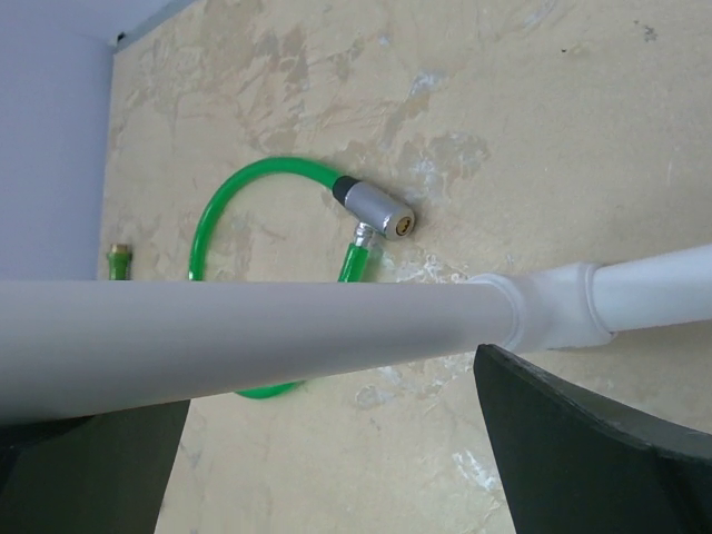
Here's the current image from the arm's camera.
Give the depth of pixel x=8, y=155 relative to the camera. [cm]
64.1
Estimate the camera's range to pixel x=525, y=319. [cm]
17.0
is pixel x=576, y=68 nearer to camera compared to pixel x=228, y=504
yes
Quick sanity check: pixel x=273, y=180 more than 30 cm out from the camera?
yes
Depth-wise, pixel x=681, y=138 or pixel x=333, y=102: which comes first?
pixel x=681, y=138
